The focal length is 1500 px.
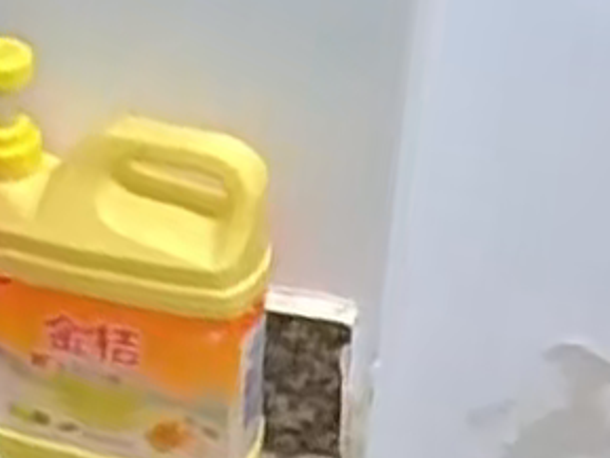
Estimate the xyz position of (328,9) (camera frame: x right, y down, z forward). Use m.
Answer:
(0.014, -0.131, 0.888)

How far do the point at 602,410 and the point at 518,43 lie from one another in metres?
0.485

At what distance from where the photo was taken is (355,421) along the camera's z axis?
864 millimetres

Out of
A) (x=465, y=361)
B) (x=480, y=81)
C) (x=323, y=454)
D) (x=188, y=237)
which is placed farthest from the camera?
(x=465, y=361)

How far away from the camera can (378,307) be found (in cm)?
121.9

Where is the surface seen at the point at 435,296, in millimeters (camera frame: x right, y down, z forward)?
(106, 54, 1205)

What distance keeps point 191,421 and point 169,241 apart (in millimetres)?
99

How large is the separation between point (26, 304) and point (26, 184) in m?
0.062

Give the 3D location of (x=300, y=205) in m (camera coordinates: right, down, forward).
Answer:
(-0.003, -0.017, 1.120)

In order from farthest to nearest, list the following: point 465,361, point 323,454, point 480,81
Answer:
1. point 465,361
2. point 480,81
3. point 323,454

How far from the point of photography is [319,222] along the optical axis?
113.6 cm

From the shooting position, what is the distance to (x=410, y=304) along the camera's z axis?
1219mm

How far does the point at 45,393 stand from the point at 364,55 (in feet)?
1.012

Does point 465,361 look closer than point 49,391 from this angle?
No

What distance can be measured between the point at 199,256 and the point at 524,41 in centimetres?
29.1

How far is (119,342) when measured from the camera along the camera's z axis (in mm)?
723

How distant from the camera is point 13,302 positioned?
2.377 feet

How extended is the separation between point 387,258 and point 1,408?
45.8 centimetres

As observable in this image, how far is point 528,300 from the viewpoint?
3.952ft

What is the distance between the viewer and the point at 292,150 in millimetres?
1070

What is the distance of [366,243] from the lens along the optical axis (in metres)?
1.160

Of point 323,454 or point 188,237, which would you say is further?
point 323,454

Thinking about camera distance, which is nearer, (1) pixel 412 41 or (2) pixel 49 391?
(2) pixel 49 391
